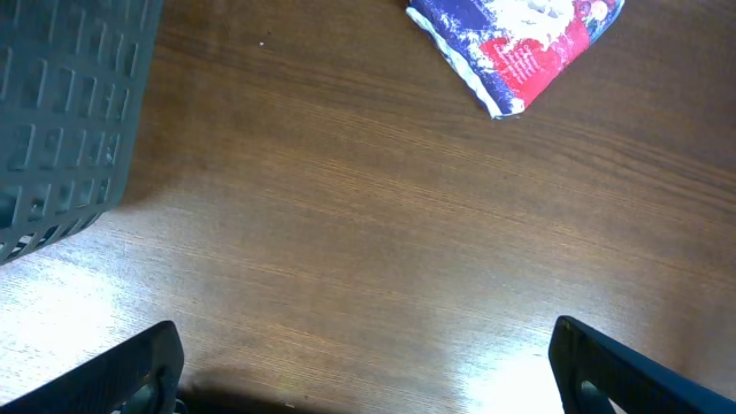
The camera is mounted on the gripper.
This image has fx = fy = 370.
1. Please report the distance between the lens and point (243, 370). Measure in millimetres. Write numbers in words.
three hundred seventy-three millimetres
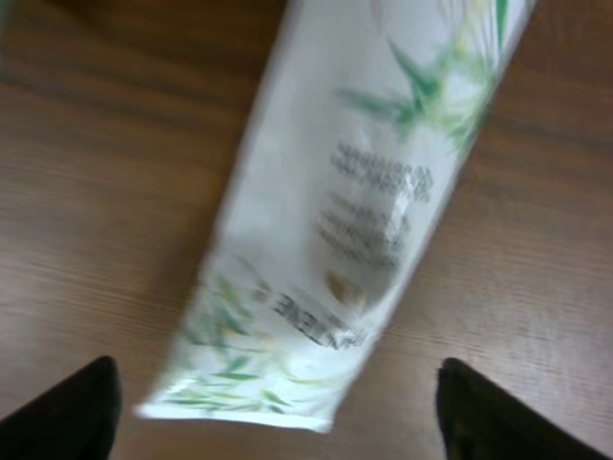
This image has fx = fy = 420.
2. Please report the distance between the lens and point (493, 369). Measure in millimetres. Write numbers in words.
one hundred sixty-four millimetres
